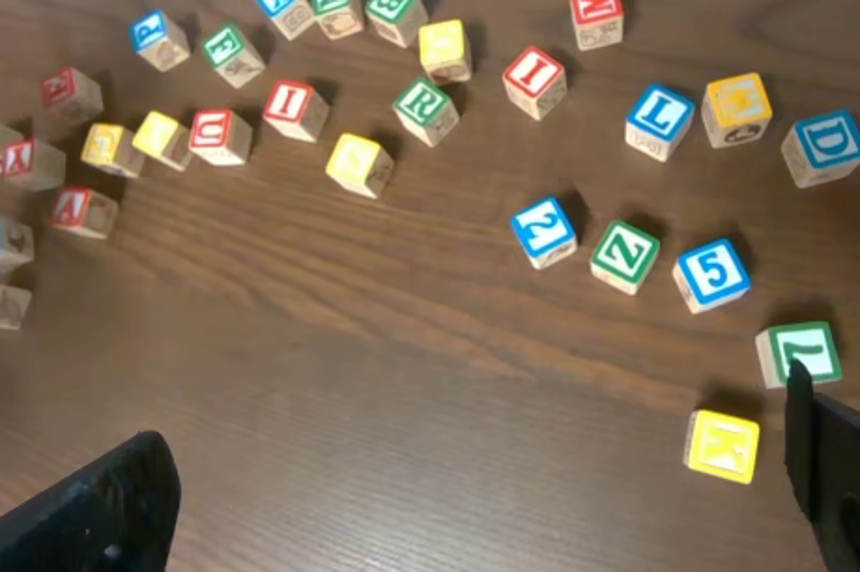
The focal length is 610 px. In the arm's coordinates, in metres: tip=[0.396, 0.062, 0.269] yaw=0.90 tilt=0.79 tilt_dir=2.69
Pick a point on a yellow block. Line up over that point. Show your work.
Yellow block: at (722, 438)
Spot straight below the gripper: (564, 457)
Offset right in the image ≈ 0.082 m
Offset up in the image ≈ 0.010 m
Image right, in the arm's axes = (cos(yaw), sin(yaw)) = (cos(0.90), sin(0.90)) = (0.622, 0.783)
Image up, in the arm's axes = (-sin(yaw), cos(yaw)) = (-0.783, 0.622)
Move = offset right × image right + offset up × image up = 0.082 × (0.622, 0.783) + 0.010 × (-0.783, 0.622) = (0.043, 0.070) m
Goal = tip + move = (0.396, 0.062) + (0.043, 0.070) = (0.439, 0.132) m
Distance to move = √(0.043² + 0.070²) = 0.082 m
Lined up already (within 0.02 m)? 0.082 ≥ 0.02, so no
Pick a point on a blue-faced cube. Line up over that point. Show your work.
Blue-faced cube: at (711, 273)
Spot straight below the gripper: (564, 457)
Offset right in the image ≈ 0.086 m
Offset up in the image ≈ 0.096 m
Image right, in the arm's axes = (cos(yaw), sin(yaw)) = (cos(0.90), sin(0.90)) = (0.622, 0.783)
Image up, in the arm's axes = (-sin(yaw), cos(yaw)) = (-0.783, 0.622)
Move = offset right × image right + offset up × image up = 0.086 × (0.622, 0.783) + 0.096 × (-0.783, 0.622) = (-0.022, 0.127) m
Goal = tip + move = (0.396, 0.062) + (-0.022, 0.127) = (0.374, 0.189) m
Distance to move = √((-0.022)² + 0.127²) = 0.129 m
Lined up already (within 0.02 m)? 0.129 ≥ 0.02, so no
